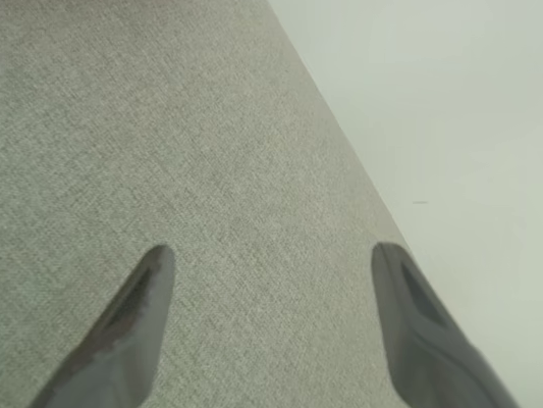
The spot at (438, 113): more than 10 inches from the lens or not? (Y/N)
Y.
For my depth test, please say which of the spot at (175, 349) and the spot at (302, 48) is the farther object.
spot at (302, 48)
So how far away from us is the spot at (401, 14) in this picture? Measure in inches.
22.3
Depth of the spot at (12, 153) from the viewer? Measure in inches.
6.1
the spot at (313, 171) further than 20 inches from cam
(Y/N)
N.
